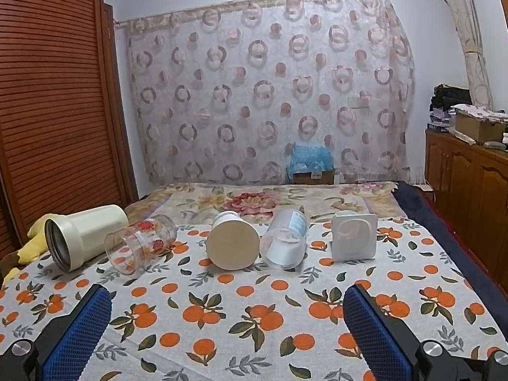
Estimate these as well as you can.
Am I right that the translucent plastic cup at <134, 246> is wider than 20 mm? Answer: yes
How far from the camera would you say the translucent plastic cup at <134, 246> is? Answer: 37.2 cm or so.
